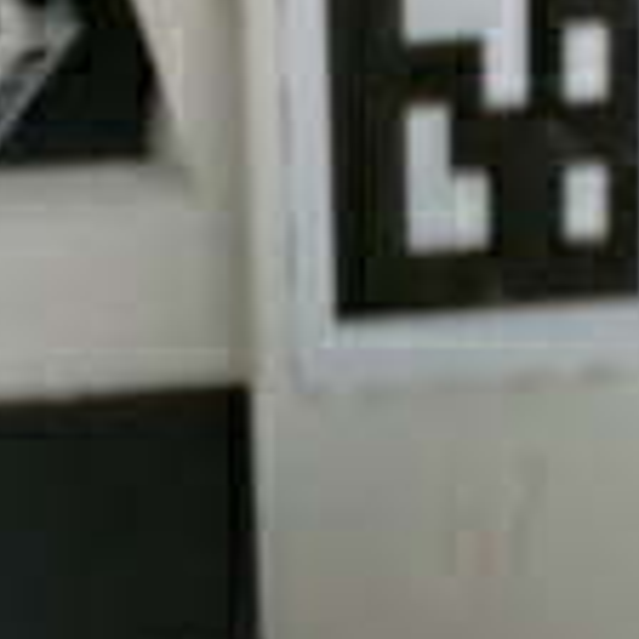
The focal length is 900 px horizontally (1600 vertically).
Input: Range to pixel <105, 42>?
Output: 23.9 cm from the camera.
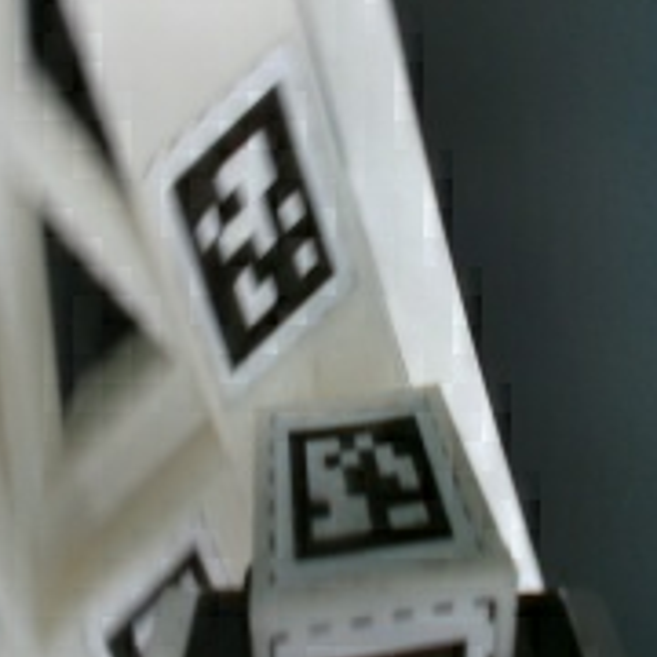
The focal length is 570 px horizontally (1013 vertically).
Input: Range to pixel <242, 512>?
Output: 11.1 cm from the camera.
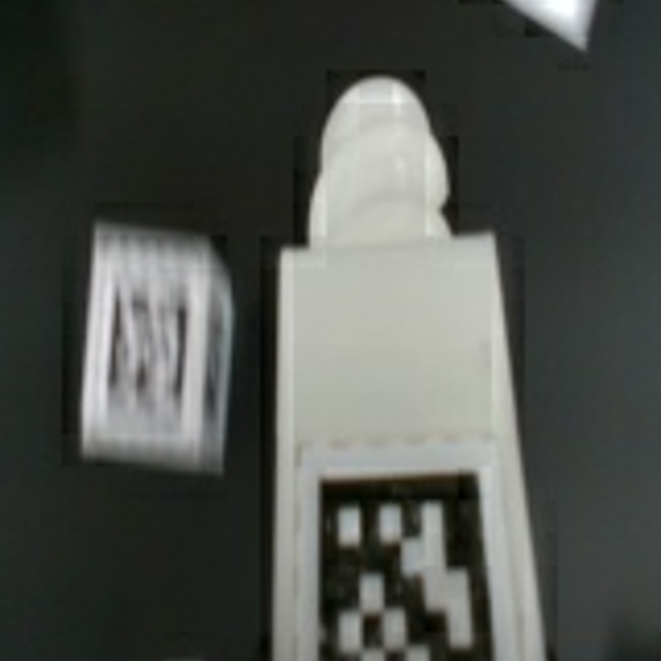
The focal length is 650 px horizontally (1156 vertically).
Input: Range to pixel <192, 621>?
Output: 19.6 cm from the camera.
